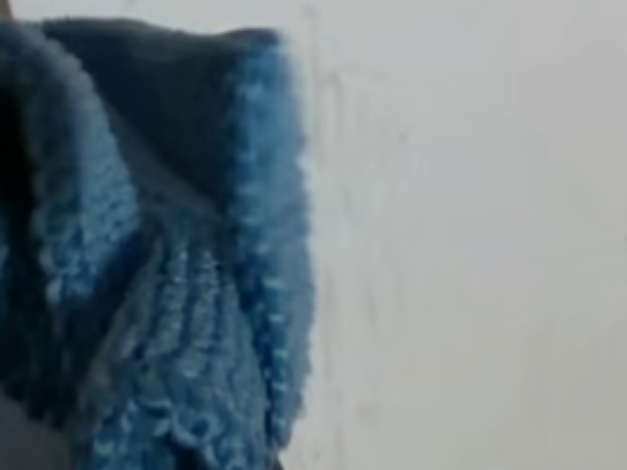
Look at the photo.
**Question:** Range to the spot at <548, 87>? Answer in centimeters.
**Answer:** ~37.1 cm

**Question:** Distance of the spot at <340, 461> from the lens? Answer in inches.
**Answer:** ~19.7 in

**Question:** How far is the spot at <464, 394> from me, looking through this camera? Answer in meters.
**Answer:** ~0.458 m

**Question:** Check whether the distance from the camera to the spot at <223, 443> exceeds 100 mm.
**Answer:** No

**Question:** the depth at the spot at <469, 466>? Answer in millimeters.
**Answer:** ~481 mm

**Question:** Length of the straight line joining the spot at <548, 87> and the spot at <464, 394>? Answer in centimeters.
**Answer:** ~18.2 cm

